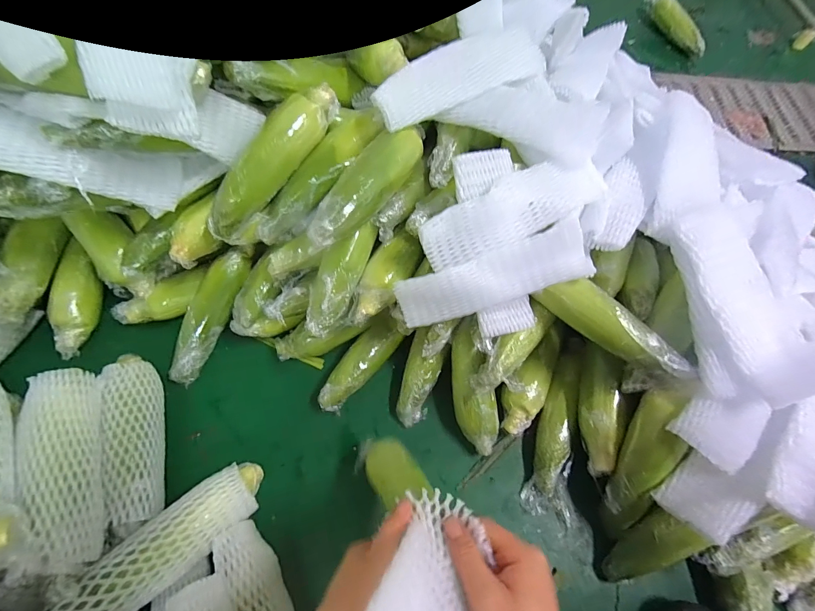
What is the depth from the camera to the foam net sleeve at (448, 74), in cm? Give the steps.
Edges: (376, 107), (533, 40)
Real span parallel to the image plane ~ 20.9 cm
Apparent span = sqrt((533 - 376)**2 + (107 - 40)**2) = 171 px
Focal length ~ 360 px
Depth = focal length * real span / apparent span = 360 * 20.9 / 171 = 44.0 cm
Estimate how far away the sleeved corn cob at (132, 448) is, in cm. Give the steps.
Edges: (128, 353), (135, 531)
Real span parallel to the image plane ~ 22.4 cm
Apparent span = sqrt((135 - 128)**2 + (531 - 353)**2) = 178 px
Depth = focal length * real span / apparent span = 360 * 22.4 / 178 = 45.3 cm
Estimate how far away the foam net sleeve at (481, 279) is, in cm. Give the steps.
Edges: (397, 303), (584, 243)
Real span parallel to the image plane ~ 22.1 cm
Apparent span = sqrt((584 - 397)**2 + (303 - 243)**2) = 196 px
Depth = focal length * real span / apparent span = 360 * 22.1 / 196 = 40.6 cm
